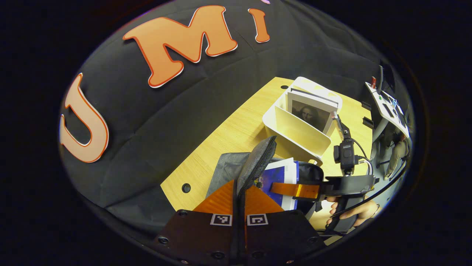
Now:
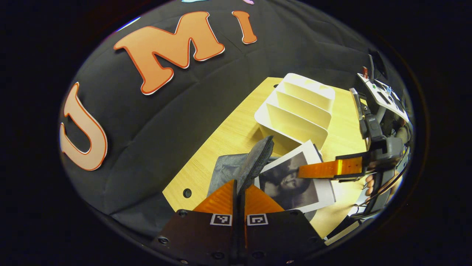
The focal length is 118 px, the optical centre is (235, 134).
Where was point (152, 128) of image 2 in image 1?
[156, 122]
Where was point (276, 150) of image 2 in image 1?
[278, 151]
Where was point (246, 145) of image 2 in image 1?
[249, 144]
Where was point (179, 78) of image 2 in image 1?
[188, 72]
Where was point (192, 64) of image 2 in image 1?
[203, 59]
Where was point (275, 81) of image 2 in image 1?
[282, 81]
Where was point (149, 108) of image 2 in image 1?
[155, 101]
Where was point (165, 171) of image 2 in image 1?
[165, 164]
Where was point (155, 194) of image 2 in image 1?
[152, 187]
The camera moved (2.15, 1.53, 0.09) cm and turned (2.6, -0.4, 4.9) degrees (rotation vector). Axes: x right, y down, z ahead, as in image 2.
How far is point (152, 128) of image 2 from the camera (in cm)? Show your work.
In image 1: (156, 122)
Lens distortion: too large to triangulate
Depth ~ 34.8 cm
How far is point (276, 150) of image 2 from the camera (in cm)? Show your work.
In image 1: (278, 151)
Lens distortion: small
Without the rotation = (278, 151) rotated by (-2.6, 0.4, -4.9) degrees = (281, 153)
Disparity in x = 281 - 276 = 5 px, too small to triangulate
Depth ~ 43.9 cm
